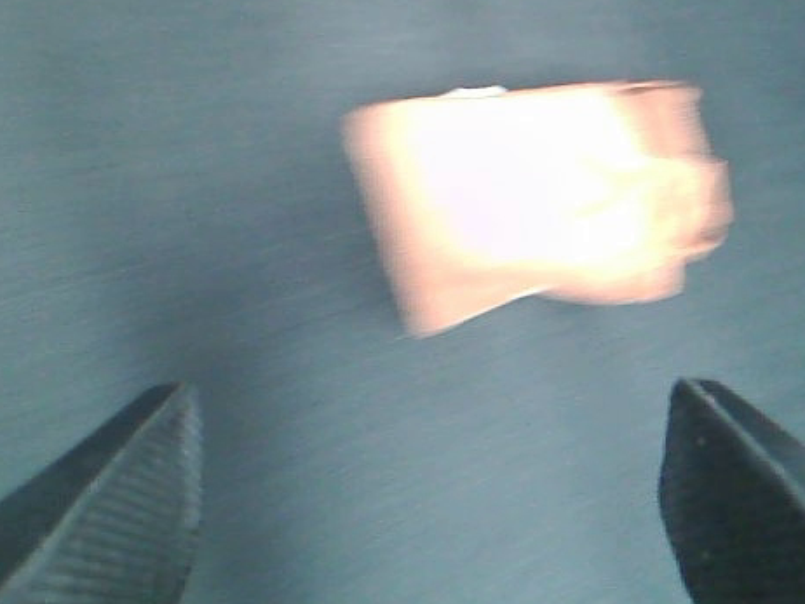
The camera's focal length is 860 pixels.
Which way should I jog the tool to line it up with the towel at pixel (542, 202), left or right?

Right

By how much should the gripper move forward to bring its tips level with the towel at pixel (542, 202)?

0.326 metres

